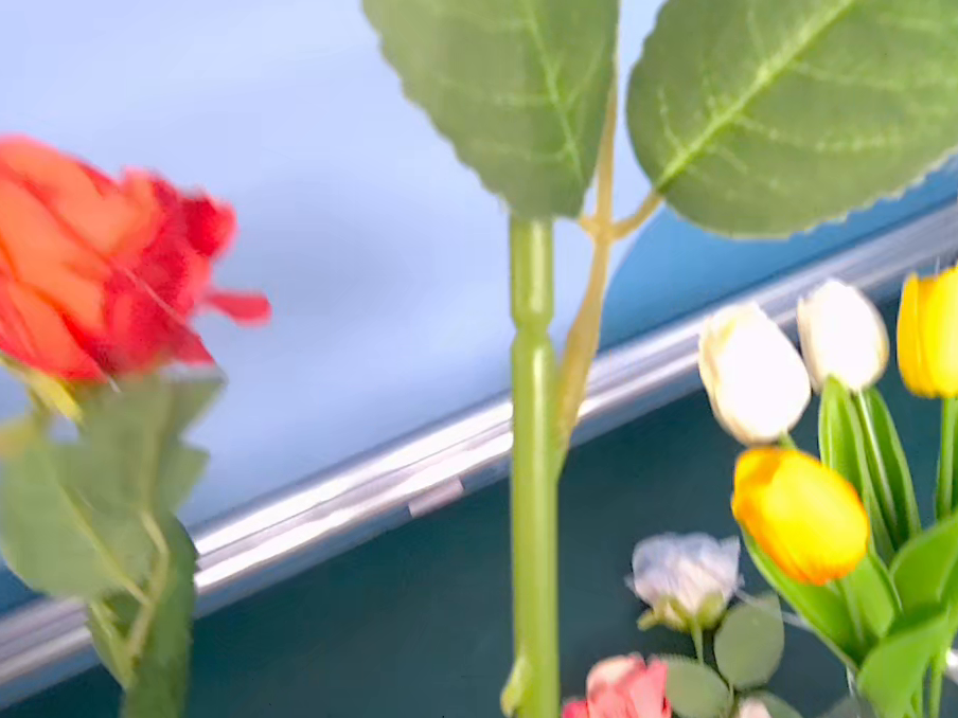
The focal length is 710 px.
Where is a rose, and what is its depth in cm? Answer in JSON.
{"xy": [83, 254], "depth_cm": 15.5}
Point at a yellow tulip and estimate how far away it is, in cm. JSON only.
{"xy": [796, 506], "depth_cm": 20.5}
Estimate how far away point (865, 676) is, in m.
0.265
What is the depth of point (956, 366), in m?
0.259
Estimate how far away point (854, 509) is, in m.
0.212
